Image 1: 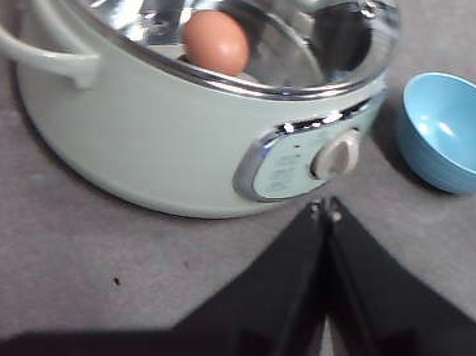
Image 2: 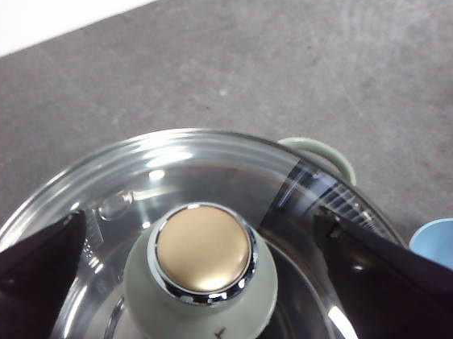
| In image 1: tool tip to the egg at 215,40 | 12.0 in |
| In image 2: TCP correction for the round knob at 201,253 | 0.0 in to the right, 1.0 in down |
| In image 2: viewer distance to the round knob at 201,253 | 6.1 in |
